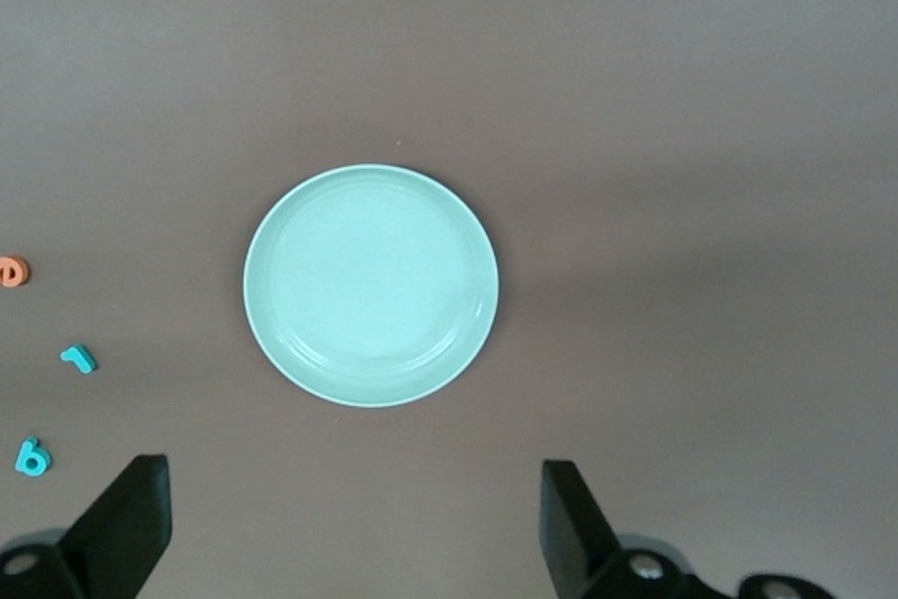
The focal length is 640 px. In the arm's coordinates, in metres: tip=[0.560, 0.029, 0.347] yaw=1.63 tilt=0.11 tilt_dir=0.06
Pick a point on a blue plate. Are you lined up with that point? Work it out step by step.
Blue plate: at (372, 272)
Where the gripper would land: (384, 221)
Error right in the picture ≈ -0.010 m
Error up in the picture ≈ -0.041 m
Picture right, in the arm's axes = (cos(yaw), sin(yaw)) = (cos(1.63), sin(1.63)) = (-0.059, 0.998)
Picture up, in the arm's axes = (-sin(yaw), cos(yaw)) = (-0.998, -0.059)
Move = error right * picture right + error up * picture up = -0.010 * (-0.059, 0.998) + (-0.041) * (-0.998, -0.059) = (0.042, -0.008) m
Goal = tip + move = (0.560, 0.029) + (0.042, -0.008) = (0.602, 0.021) m
Length of the move = sqrt(0.042^2 + (-0.008)^2) = 0.043 m
Lined up (within 0.02 m)? 0.043 >= 0.02, so no
